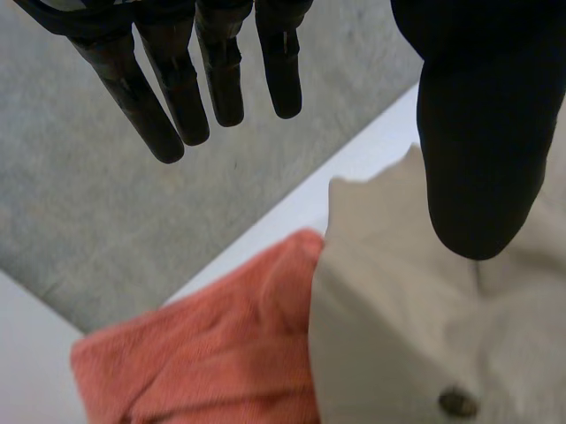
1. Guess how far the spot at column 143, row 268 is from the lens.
565 mm
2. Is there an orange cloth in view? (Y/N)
Y
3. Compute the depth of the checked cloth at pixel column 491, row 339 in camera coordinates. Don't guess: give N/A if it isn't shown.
N/A
